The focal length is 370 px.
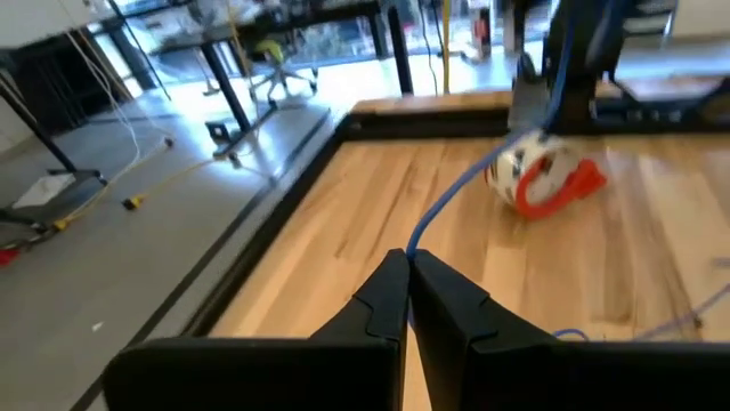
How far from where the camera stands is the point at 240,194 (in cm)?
221.2

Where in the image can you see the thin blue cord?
(449, 194)

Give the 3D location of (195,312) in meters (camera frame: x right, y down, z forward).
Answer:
(-0.188, 0.112, 0.399)

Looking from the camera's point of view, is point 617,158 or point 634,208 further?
point 617,158

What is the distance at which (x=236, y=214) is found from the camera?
2067mm

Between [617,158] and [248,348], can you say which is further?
[617,158]

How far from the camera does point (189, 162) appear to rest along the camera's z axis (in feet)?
8.99

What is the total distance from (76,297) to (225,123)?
64.42 inches

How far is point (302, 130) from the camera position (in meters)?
2.72

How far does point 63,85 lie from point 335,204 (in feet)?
14.10

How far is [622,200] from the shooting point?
0.41m

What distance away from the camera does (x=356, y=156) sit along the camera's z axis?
0.61 m

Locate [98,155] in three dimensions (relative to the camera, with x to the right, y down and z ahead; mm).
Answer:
(-2403, -473, 3253)

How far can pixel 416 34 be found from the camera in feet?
10.01

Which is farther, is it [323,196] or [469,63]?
[469,63]

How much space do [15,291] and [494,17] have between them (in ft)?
11.74

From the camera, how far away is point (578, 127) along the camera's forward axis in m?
0.51

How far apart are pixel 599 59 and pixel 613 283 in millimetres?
280
